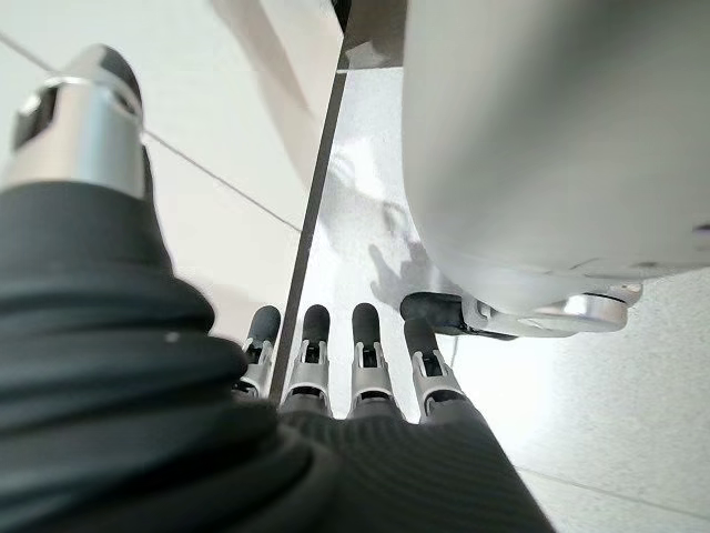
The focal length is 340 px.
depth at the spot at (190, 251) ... 0.373 meters
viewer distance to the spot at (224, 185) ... 0.411 meters
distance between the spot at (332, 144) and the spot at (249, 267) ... 0.323 meters
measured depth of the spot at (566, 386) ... 0.498 meters
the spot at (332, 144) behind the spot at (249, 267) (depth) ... 0.205 meters
